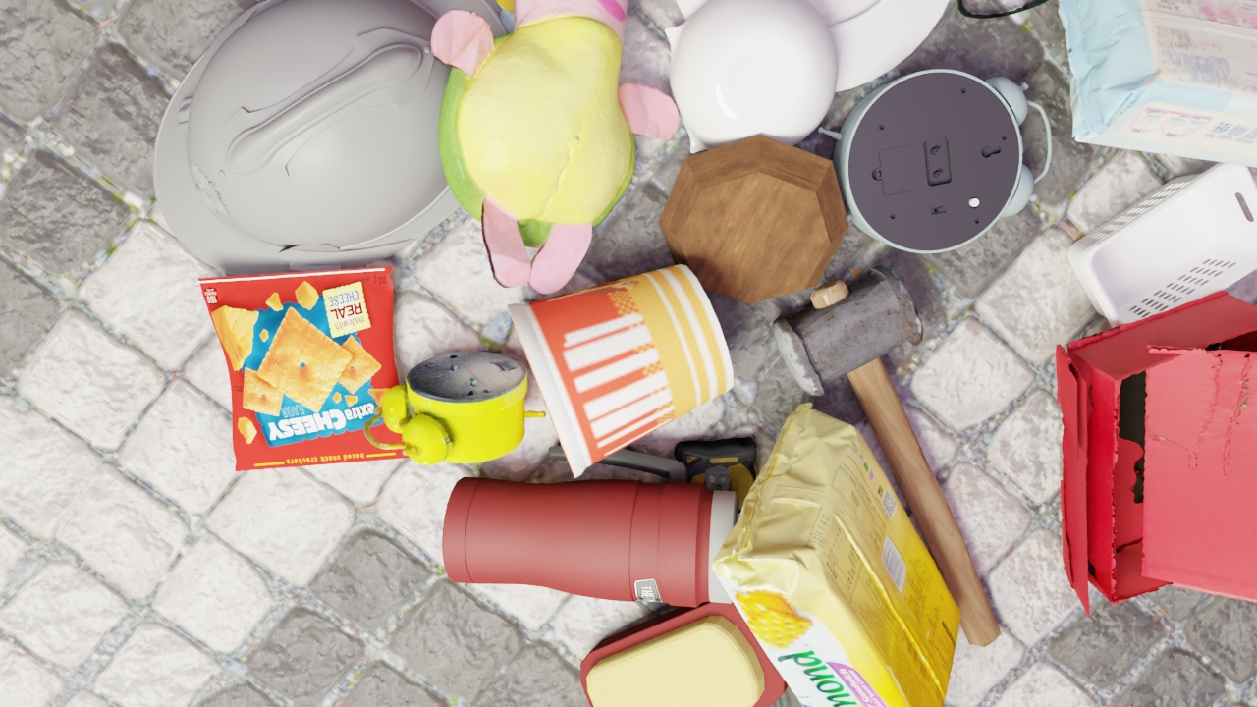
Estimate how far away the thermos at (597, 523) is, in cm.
64.2
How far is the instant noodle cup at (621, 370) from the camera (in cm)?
61.6
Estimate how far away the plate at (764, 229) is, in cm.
61.7
